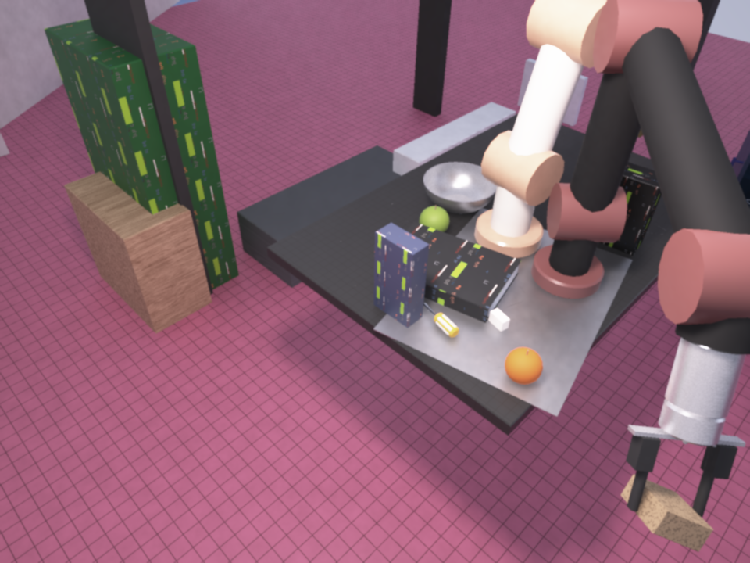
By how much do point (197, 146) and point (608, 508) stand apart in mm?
1656

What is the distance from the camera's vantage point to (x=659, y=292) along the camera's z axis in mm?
660

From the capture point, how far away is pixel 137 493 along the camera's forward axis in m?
1.611

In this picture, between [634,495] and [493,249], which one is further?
[493,249]

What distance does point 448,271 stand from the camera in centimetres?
109.9

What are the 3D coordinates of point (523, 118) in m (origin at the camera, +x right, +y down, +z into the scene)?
(0.271, -0.298, 1.051)

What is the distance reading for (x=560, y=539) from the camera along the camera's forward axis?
1533 millimetres

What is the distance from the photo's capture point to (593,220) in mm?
995

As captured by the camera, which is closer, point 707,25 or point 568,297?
point 568,297

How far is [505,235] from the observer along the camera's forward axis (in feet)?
3.887

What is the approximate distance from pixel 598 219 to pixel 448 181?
0.447 metres

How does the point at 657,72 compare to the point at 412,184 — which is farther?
the point at 412,184

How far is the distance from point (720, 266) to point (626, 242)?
656 millimetres

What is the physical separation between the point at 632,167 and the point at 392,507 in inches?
42.08

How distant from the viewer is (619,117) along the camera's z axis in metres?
0.869

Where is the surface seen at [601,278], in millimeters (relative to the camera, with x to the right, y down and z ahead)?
(433, -5, 1095)

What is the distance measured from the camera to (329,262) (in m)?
1.172
